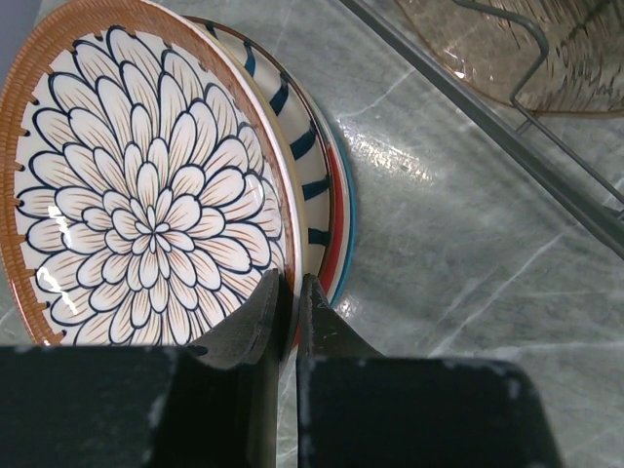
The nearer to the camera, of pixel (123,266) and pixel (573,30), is pixel (573,30).
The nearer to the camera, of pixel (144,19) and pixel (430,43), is pixel (144,19).
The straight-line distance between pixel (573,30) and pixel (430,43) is 7 cm.
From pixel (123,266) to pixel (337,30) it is 18 cm.
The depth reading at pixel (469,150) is 21 cm.
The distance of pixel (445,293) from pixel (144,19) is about 21 cm.
